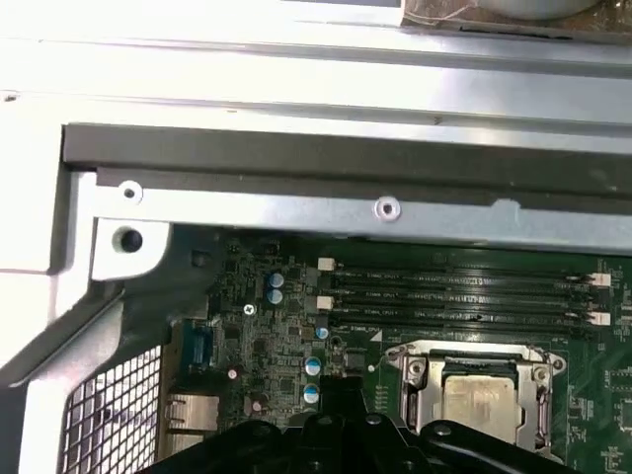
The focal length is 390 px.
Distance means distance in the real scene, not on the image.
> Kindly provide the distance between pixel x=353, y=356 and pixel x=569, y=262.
5.3in.
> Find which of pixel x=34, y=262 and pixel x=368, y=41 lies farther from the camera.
Pixel x=368, y=41.
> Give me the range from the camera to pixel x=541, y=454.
8.3in.
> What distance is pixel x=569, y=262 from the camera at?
8.7in.
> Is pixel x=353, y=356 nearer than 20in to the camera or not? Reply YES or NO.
YES.
